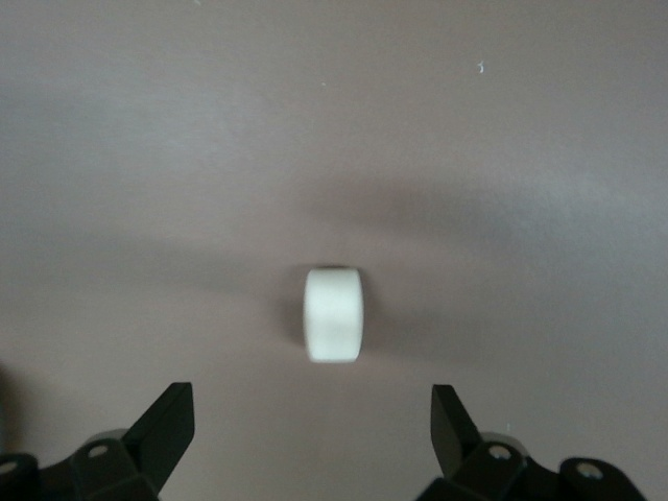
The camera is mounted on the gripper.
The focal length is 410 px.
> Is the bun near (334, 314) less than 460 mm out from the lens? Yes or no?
yes
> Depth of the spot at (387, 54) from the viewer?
approx. 256 mm
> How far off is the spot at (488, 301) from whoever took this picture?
approx. 292 mm
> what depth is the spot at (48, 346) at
approx. 290 mm
